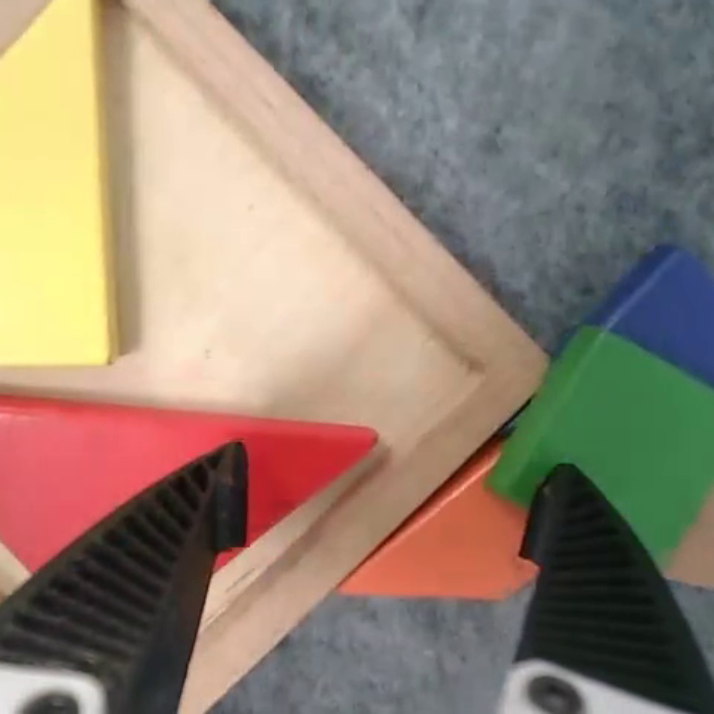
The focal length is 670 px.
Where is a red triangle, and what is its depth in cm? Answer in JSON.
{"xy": [40, 467], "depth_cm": 13.4}
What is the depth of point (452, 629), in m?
0.147
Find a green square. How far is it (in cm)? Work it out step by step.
Pixel: (652, 435)
Endpoints: (533, 400), (706, 496)
Size in pixels = √((706 − 533)² + (496 − 400)²) = 198 px
True size ≈ 3.6 cm
Distance from the camera = focal length × true size ÷ size in pixels = 670 × 3.6 ÷ 198 = 12.2 cm
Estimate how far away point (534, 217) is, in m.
0.135
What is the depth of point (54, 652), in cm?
7.9
